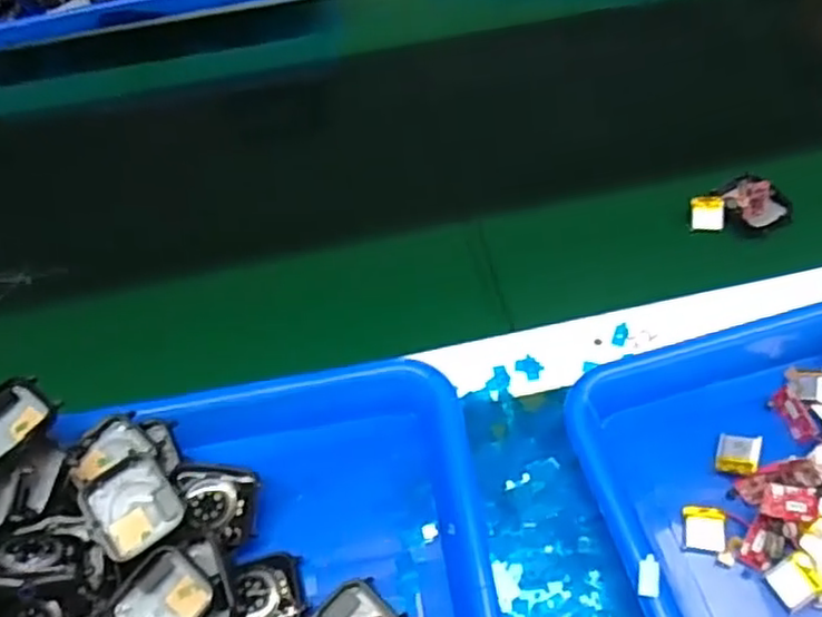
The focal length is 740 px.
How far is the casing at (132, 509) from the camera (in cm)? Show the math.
Edges: (92, 536), (172, 483)
Actual size ≈ 4.5 cm
Size in the image = √((172 - 92)² + (536 - 483)²) = 96 px
Distance from the camera = focal length · actual size / size in the image = 740 · 4.5 / 96 = 34.7 cm
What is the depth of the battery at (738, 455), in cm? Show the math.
Edges: (714, 455), (761, 454)
Actual size ≈ 2.3 cm
Size in the image = √((761 - 714)² + (455 - 454)²) = 47 px
Distance from the camera = focal length · actual size / size in the image = 740 · 2.3 / 47 = 36.2 cm
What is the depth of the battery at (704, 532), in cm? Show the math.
Edges: (703, 505), (703, 552)
Actual size ≈ 2.2 cm
Size in the image = 552 - 505 = 47 px
Distance from the camera = focal length · actual size / size in the image = 740 · 2.2 / 47 = 34.6 cm
